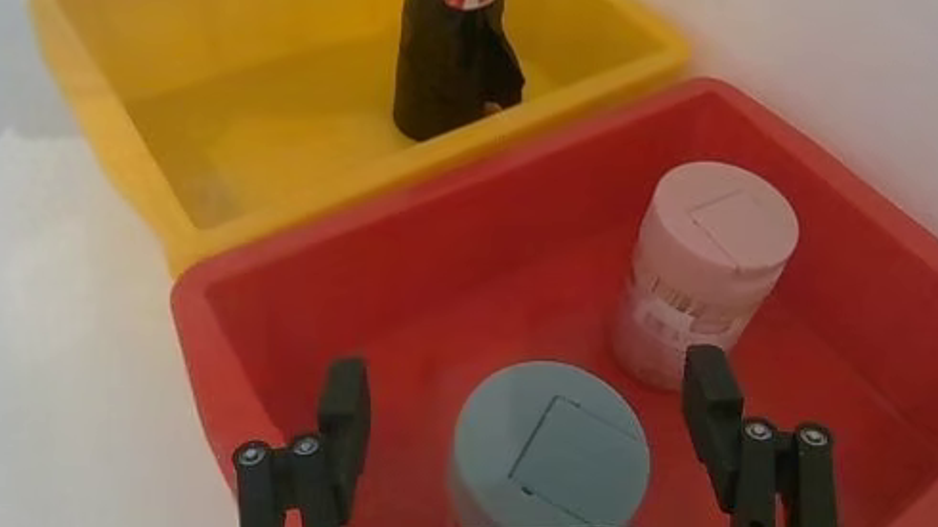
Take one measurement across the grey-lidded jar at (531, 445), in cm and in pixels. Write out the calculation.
True span ≈ 5.0 cm
Opposite edges: (453, 446), (648, 444)
Span in pixels = √((648 − 453)² + (446 − 444)²) = 195 px
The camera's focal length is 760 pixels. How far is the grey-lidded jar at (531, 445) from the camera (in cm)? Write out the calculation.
Depth = focal length × true span ÷ span in pixels = 760 × 5.0 ÷ 195 = 19.5 cm
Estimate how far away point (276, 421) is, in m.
0.273
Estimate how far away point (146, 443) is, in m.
0.264
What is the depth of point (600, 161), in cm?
30.9
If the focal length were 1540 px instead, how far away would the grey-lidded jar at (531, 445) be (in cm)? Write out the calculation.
Depth = focal length × true span ÷ span in pixels = 1540 × 5.0 ÷ 195 = 39.5 cm
